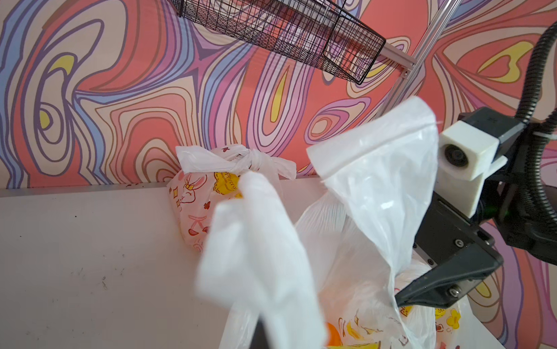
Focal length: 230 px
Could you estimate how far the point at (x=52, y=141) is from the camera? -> About 42.4 centimeters.
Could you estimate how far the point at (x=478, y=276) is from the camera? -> About 17.3 centimeters.
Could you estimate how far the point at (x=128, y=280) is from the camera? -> About 37.8 centimeters.
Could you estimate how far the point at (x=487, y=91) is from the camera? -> About 63.6 centimeters.
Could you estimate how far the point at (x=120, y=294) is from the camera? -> About 35.9 centimeters.
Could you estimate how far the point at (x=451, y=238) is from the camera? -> About 19.6 centimeters.
